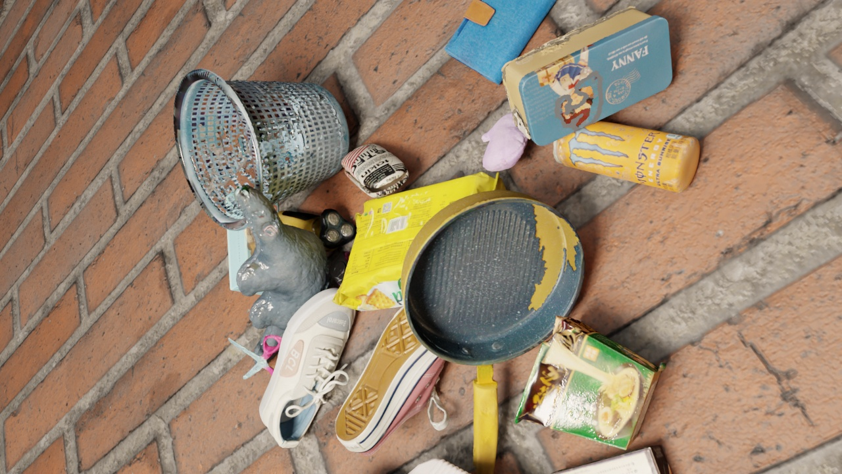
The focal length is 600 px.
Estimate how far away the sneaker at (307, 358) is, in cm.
85.4
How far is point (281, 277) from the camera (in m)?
0.823
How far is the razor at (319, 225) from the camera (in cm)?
94.9
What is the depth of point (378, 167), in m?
0.829
